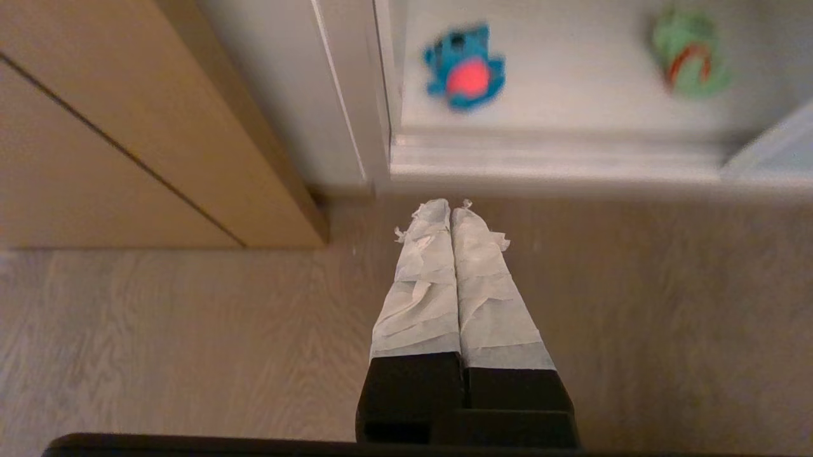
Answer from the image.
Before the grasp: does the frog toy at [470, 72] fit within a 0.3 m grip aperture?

Yes.

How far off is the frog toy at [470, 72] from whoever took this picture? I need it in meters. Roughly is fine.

~0.75 m.

